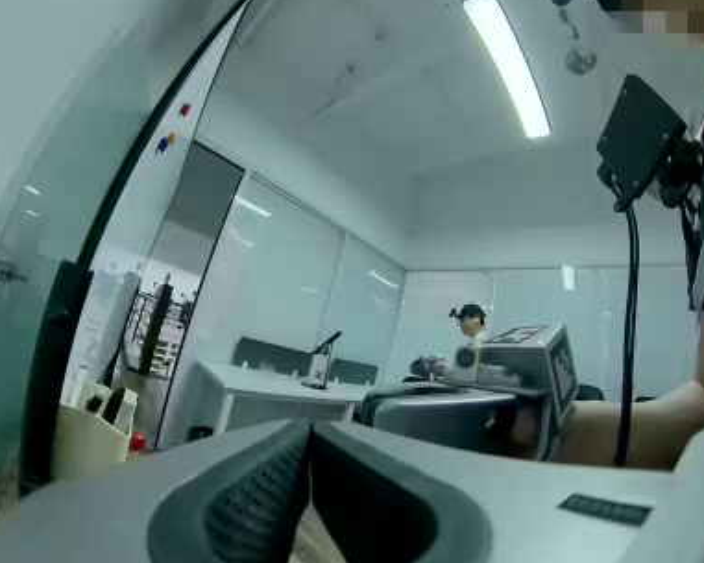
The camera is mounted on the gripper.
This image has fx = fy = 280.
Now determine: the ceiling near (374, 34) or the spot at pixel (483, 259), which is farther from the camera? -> The spot at pixel (483, 259), by depth.
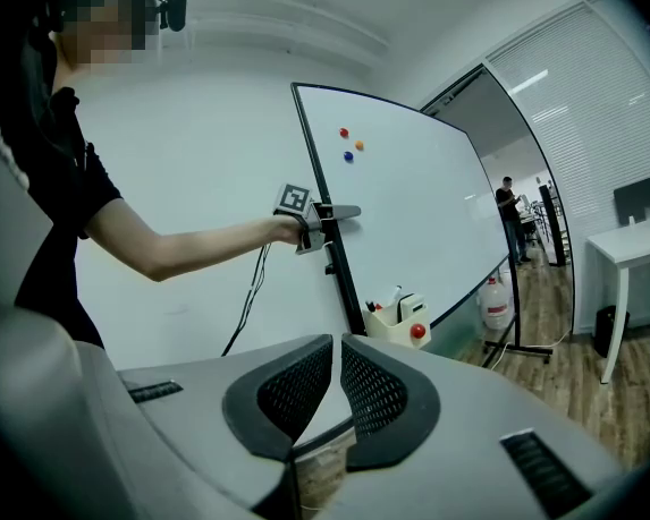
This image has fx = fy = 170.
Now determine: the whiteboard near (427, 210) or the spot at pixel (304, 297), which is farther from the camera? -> The spot at pixel (304, 297), by depth.
